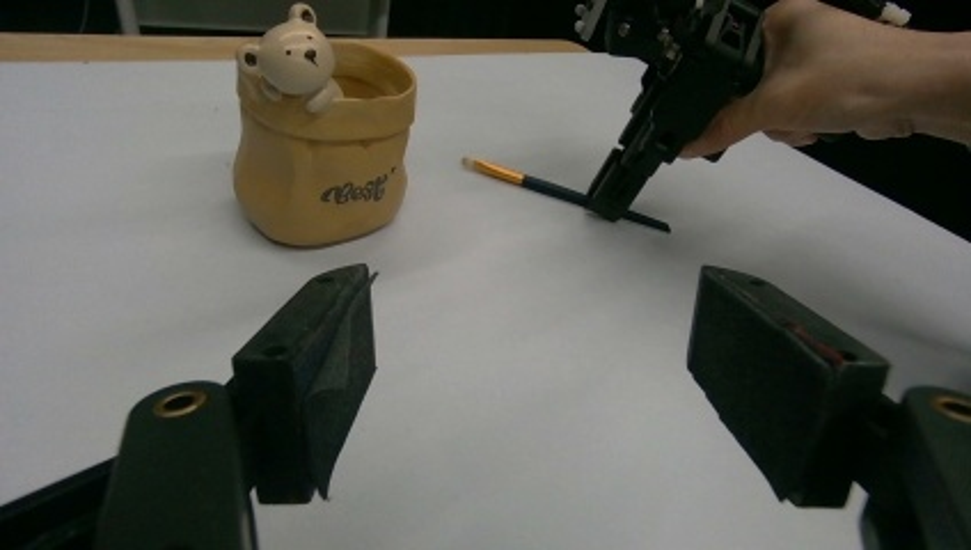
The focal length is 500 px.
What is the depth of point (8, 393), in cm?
16.2
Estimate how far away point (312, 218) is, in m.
0.232
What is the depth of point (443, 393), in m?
0.203
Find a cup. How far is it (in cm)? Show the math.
Location: (326, 147)
Edge pixels: (239, 142), (406, 146)
Apparent size = sqrt((406 - 239)**2 + (146 - 142)**2) = 167 px
True size ~ 7.5 cm
Distance from the camera = focal length * true size / apparent size = 500 * 7.5 / 167 = 22.5 cm
